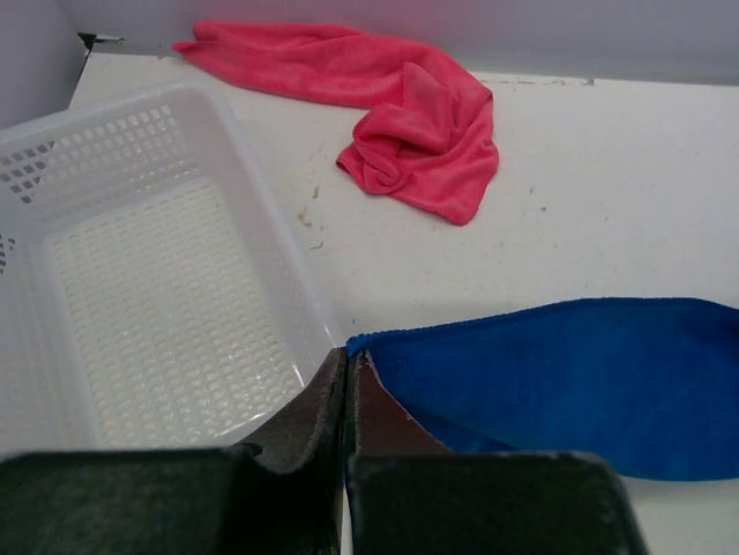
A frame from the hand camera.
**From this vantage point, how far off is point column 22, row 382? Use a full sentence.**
The distance between the lens and point column 22, row 382 is 38.2 cm.

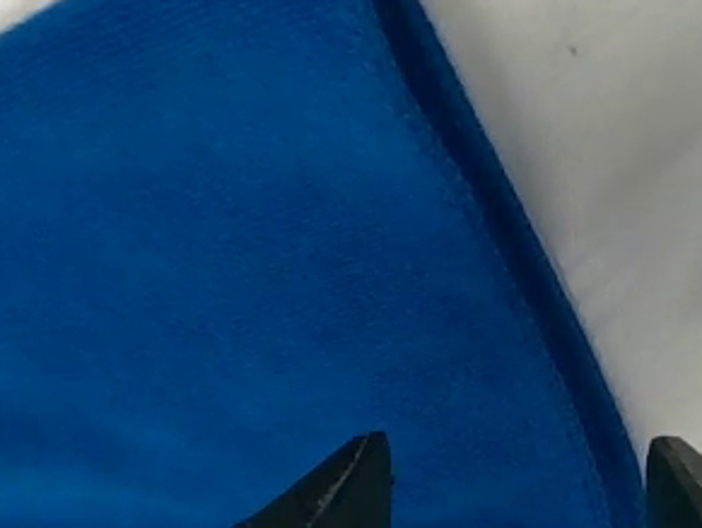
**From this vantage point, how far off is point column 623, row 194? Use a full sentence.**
The distance between the lens and point column 623, row 194 is 15.6 cm.

